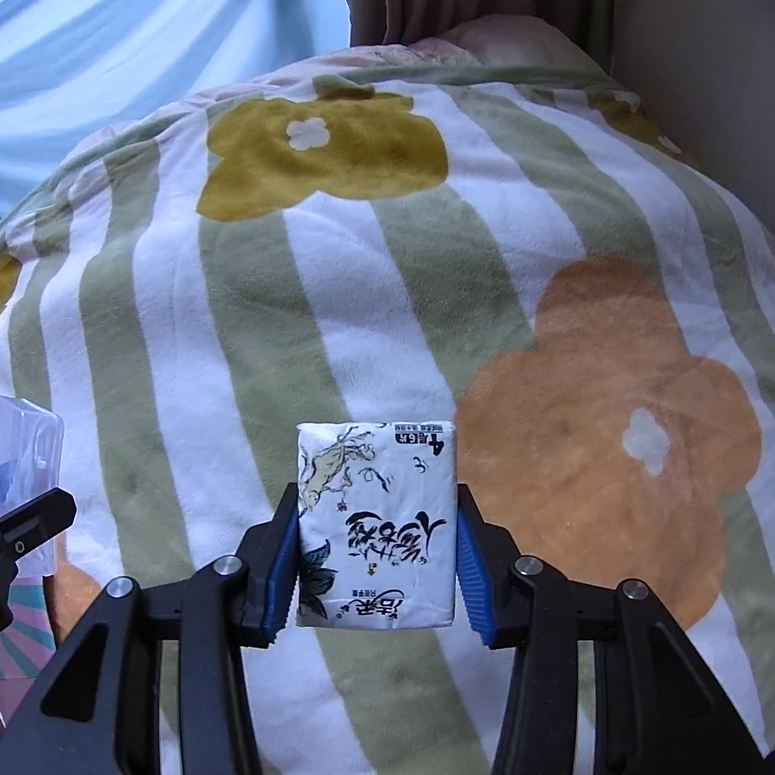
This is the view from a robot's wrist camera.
Question: i wonder if the white tissue pack near column 379, row 505 is wider than 2.3 centimetres
[A] Yes
[B] No
Answer: A

